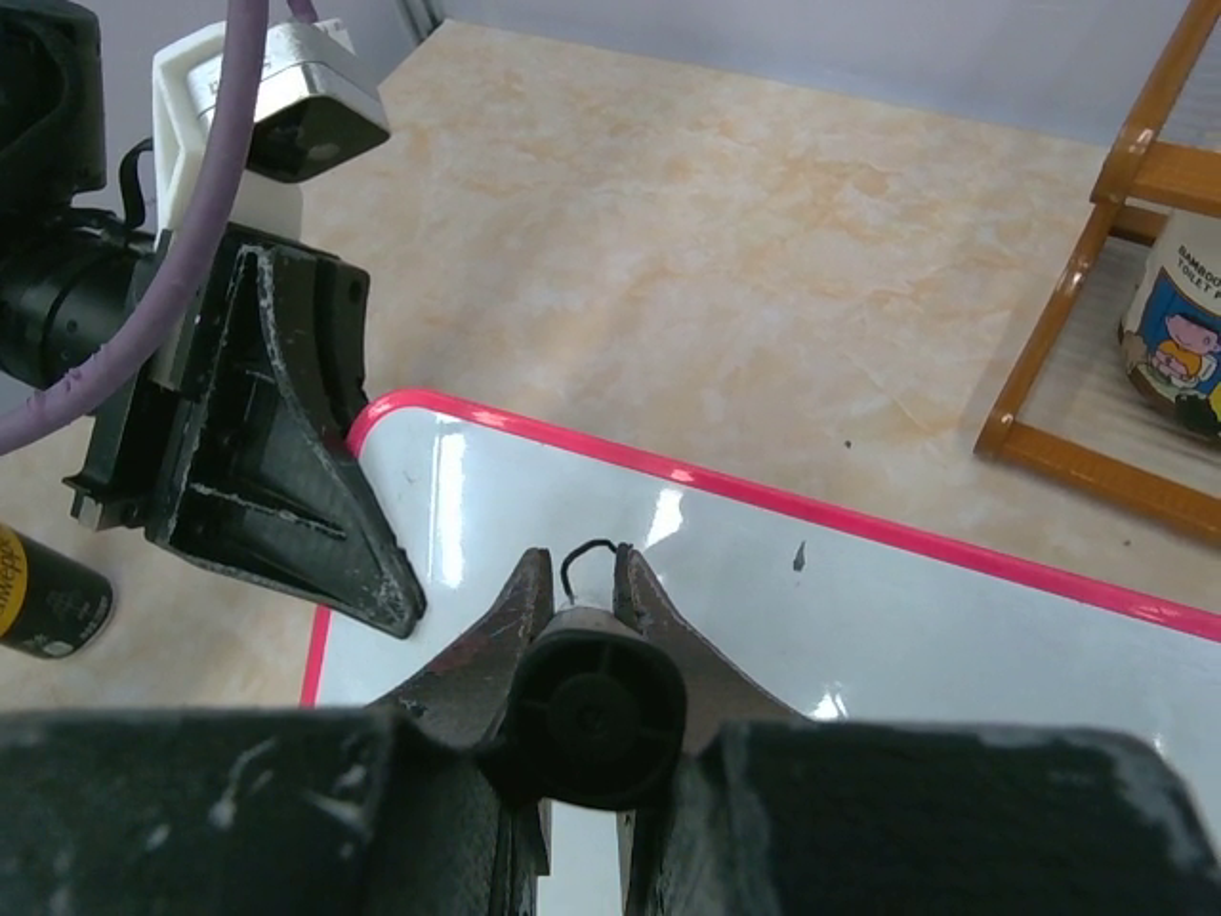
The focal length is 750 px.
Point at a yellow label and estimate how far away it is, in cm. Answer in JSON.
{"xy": [14, 567], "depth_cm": 39.6}
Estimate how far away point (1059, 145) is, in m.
0.50
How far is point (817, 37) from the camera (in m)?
0.56
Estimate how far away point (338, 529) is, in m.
0.23
